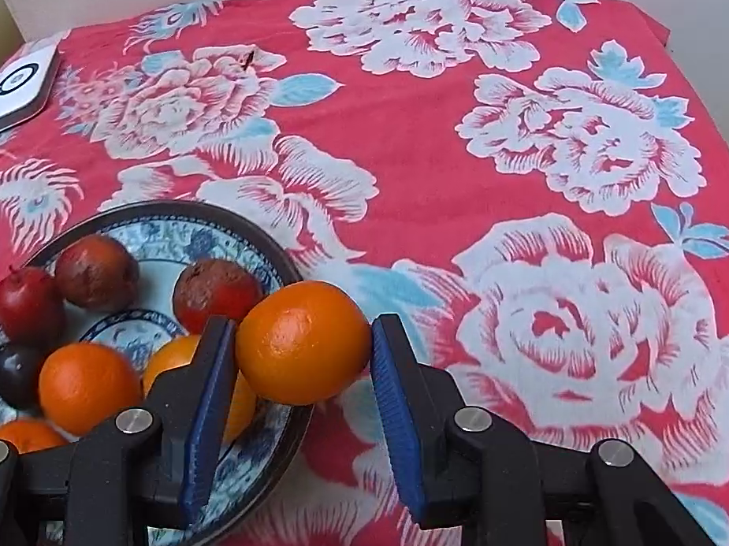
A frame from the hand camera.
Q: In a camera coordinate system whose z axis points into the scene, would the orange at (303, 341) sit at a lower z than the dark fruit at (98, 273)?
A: yes
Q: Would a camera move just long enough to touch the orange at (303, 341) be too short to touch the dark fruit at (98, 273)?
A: yes
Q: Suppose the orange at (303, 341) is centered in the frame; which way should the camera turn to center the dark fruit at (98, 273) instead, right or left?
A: left
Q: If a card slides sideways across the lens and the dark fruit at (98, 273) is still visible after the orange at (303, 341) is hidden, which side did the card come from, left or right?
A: right
